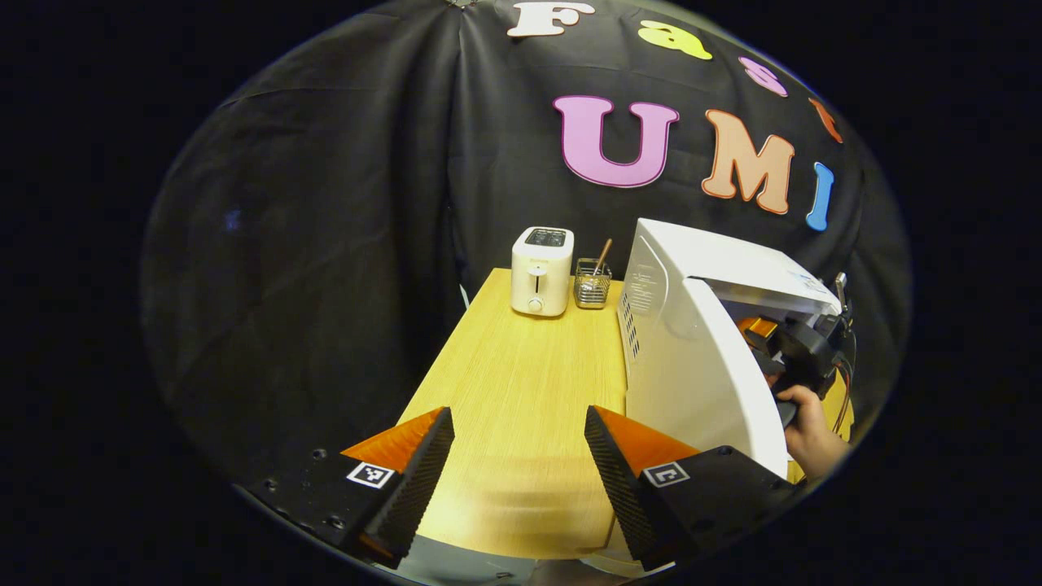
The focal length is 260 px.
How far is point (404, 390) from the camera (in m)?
0.535
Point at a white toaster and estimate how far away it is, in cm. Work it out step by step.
Position in the image: (540, 263)
Endpoints: (511, 268), (570, 273)
Apparent span = sqrt((570 - 511)**2 + (273 - 268)**2) = 59 px
Actual span ~ 11.8 cm
Distance = focal length * actual span / apparent span = 260 * 11.8 / 59 = 52.0 cm
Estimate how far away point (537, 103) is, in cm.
51.4
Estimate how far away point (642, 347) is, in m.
0.348
